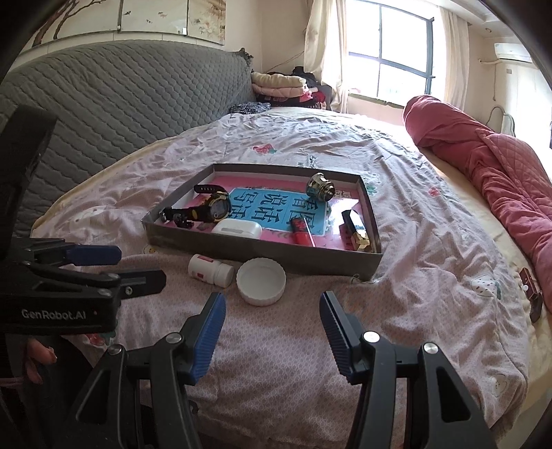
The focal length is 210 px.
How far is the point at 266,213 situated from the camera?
0.309 m

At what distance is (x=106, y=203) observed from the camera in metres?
0.345

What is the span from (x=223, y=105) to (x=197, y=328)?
1504 mm

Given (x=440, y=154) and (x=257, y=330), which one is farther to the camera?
(x=440, y=154)

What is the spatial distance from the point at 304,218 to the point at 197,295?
0.551 feet

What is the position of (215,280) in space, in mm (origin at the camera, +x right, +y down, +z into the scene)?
(-61, 40, 213)

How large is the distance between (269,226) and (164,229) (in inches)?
5.52

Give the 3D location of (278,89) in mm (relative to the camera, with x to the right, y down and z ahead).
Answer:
(40, -1380, 1571)

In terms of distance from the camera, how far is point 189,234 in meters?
0.234

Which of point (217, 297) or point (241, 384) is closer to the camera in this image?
point (217, 297)

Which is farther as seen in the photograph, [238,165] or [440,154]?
[440,154]

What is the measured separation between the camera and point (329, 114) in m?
1.320

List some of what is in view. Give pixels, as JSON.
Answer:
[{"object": "window", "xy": [390, 65]}]

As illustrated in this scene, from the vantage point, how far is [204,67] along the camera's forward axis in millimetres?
922

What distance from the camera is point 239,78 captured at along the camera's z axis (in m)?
1.302

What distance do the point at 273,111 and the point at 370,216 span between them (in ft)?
4.713

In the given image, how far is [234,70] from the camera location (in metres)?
1.231

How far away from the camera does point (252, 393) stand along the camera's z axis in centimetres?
13.2
